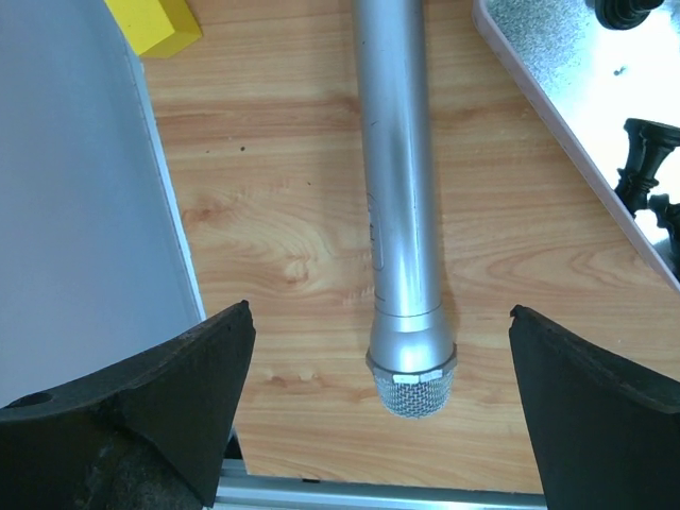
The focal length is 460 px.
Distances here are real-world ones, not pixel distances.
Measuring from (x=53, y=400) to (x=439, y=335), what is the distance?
0.182 meters

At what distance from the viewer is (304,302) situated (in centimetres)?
28.4

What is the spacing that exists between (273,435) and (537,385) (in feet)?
0.829

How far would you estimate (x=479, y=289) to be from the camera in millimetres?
252

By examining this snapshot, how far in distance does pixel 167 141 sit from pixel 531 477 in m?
0.308

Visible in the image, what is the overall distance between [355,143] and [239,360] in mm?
141

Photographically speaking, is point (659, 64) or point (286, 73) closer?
point (659, 64)

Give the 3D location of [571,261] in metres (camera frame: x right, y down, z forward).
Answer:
(0.123, 0.004, 0.233)

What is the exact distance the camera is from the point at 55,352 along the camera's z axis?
235 millimetres

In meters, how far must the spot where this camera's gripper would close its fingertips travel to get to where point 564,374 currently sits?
0.062

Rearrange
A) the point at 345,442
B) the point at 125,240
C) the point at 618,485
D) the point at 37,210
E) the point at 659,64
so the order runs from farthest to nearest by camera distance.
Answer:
1. the point at 345,442
2. the point at 125,240
3. the point at 37,210
4. the point at 659,64
5. the point at 618,485

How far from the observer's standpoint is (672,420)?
62mm

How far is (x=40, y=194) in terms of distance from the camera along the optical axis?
229mm

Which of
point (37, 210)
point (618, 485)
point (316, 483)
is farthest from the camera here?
point (316, 483)

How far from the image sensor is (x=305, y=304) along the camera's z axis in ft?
0.932

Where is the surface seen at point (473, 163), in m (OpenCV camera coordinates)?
(0.068, -0.047, 0.228)

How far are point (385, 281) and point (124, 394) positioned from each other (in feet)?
0.516

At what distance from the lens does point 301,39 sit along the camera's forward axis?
22.9 centimetres

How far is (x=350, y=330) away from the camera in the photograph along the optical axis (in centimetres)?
28.3

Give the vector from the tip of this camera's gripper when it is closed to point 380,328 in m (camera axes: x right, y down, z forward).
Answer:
(0.008, 0.019, 0.086)

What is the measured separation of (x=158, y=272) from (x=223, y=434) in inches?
7.21

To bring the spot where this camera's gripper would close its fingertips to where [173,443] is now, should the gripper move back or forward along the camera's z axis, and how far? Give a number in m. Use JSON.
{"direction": "back", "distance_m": 0.053}

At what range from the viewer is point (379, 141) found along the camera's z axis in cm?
20.5

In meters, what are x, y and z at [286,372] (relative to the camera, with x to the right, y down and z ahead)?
(-0.035, 0.078, 0.308)

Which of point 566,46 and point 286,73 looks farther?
point 286,73

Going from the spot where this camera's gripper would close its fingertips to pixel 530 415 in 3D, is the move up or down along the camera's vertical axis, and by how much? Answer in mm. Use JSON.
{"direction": "down", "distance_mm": 27}

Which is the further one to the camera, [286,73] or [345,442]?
[345,442]
